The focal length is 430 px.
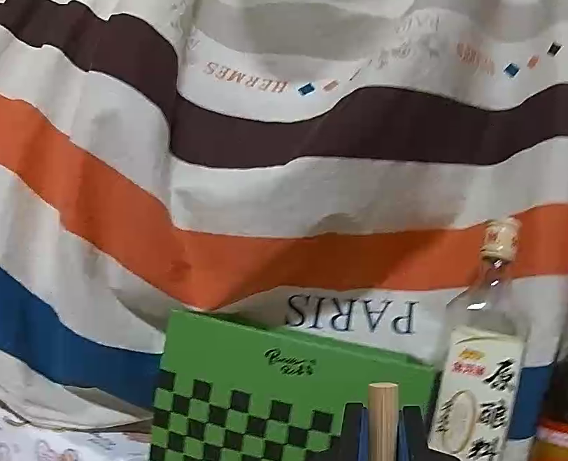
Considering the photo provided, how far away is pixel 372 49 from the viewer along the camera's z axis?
409 mm

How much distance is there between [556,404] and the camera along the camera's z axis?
0.896 feet

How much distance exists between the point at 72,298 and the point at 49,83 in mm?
223

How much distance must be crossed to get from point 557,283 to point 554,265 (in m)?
0.02

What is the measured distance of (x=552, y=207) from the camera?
32.3cm

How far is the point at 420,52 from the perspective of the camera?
33.7 centimetres

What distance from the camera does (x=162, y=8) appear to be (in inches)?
14.64

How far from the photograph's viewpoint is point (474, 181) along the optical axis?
15.66 inches

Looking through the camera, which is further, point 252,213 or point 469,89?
point 469,89

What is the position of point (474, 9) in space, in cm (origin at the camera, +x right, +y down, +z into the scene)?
(17.2, -23.0, 35.8)

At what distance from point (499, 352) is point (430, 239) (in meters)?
0.14

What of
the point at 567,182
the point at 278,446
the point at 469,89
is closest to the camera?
the point at 278,446

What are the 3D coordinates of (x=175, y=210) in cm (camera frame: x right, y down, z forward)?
(-9.6, -2.0, 37.5)

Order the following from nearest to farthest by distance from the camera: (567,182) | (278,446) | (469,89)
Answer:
(278,446)
(567,182)
(469,89)

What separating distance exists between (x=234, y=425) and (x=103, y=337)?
0.510 feet

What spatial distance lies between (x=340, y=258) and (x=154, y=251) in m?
0.16

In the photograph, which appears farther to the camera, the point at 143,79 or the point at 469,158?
the point at 469,158

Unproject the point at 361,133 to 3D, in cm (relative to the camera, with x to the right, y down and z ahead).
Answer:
(5.9, -7.9, 33.8)

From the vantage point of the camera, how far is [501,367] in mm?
274

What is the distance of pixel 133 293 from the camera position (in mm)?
350

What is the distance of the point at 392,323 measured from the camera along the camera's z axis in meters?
0.39

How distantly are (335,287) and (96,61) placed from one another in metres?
0.32

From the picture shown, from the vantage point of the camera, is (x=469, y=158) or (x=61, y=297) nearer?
(x=61, y=297)
